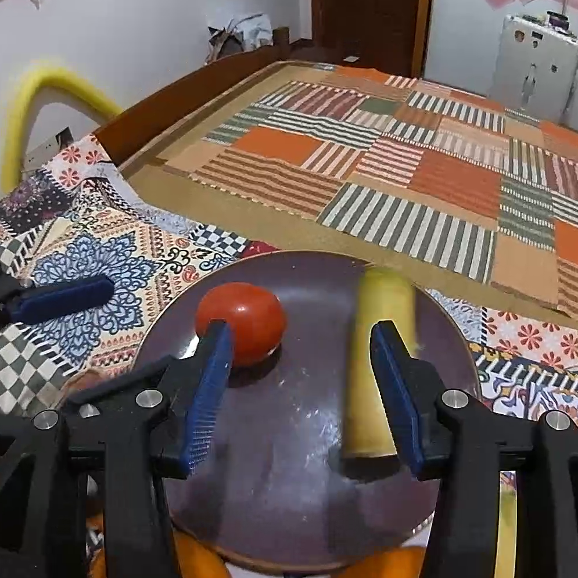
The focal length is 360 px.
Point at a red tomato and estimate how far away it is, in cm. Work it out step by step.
Position in the image: (252, 310)
Opposite edges: (208, 291), (275, 348)
Apparent size = √((275 - 208)² + (348 - 291)²) = 88 px
Physical size ≈ 4.7 cm
Depth = focal length × physical size / apparent size = 360 × 4.7 / 88 = 19.2 cm
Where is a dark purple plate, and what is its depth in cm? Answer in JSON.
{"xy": [275, 499], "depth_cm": 14.5}
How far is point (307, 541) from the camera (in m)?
0.123
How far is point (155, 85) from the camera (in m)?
1.443
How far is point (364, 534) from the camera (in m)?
0.122
